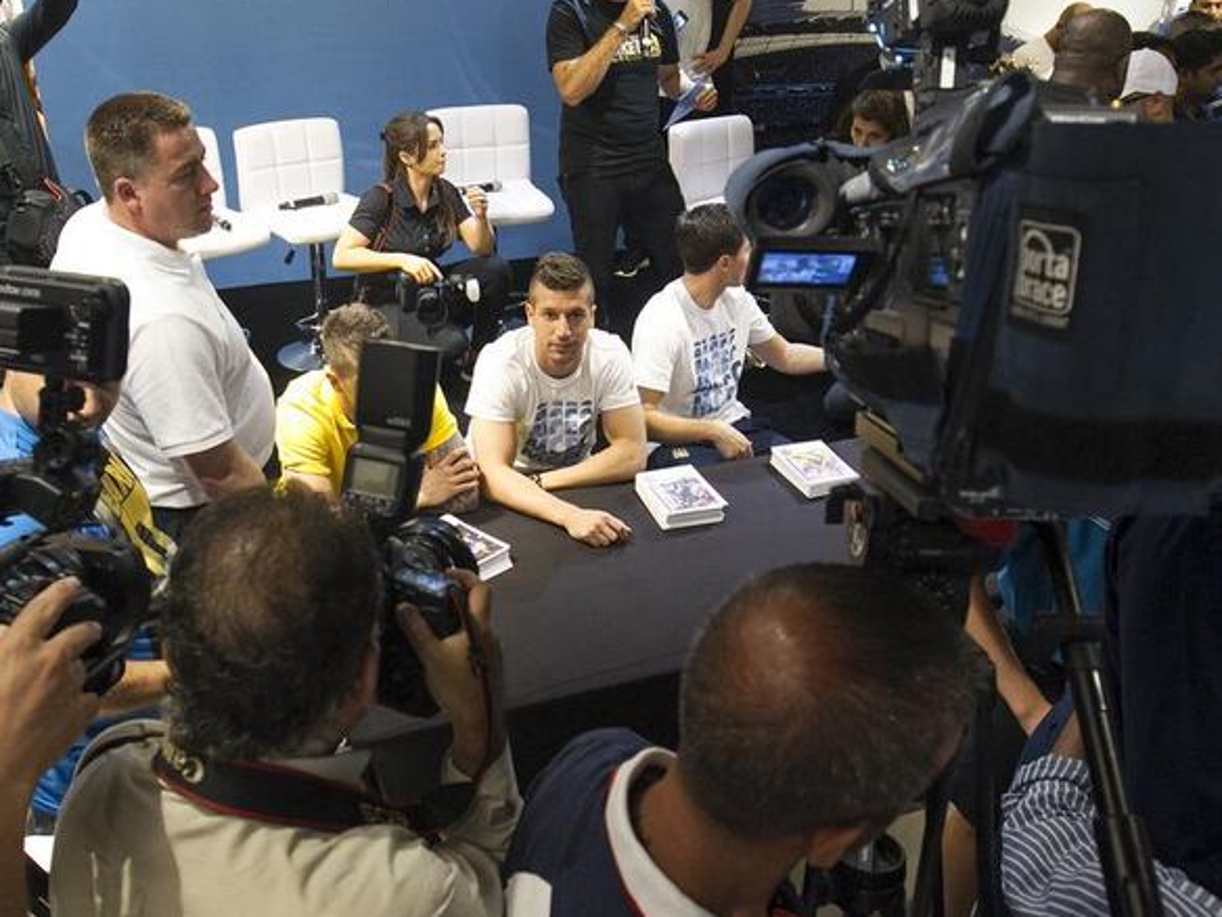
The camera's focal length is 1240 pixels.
direct distance the photographer crouching at (287, 773)–the man with shaved head at (741, 779)	15.4 inches.
direct distance the large video camera at (1024, 281)–the spot at (233, 696)	27.2 inches.
direct distance the spot at (1124, 398)–the spot at (1177, 235)	4.5 inches.
farther from lens, the photographer crouching at (287, 773) or the large video camera at (1024, 281)	The photographer crouching.
more distant: the spot at (1041, 170) or the spot at (233, 696)	The spot at (233, 696).
the man with shaved head at (741, 779) z-depth	36.7 inches.
camera range to the spot at (1177, 235)	33.1 inches.
distance camera to the spot at (1124, 398)	33.9 inches.
